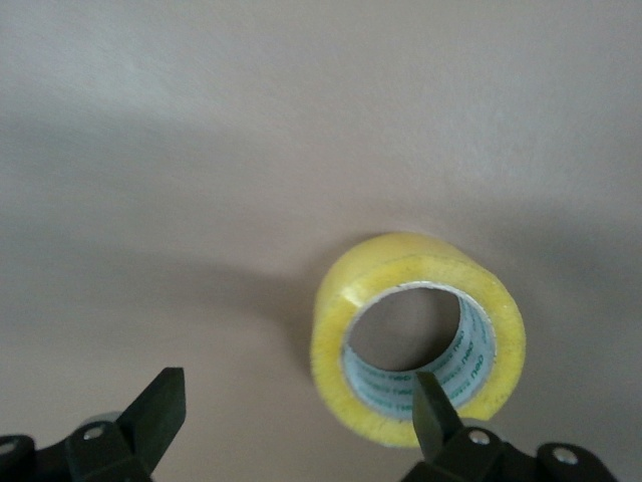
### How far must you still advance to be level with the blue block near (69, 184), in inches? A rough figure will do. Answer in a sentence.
I'd need a view that shows the blue block, and this one doesn't.

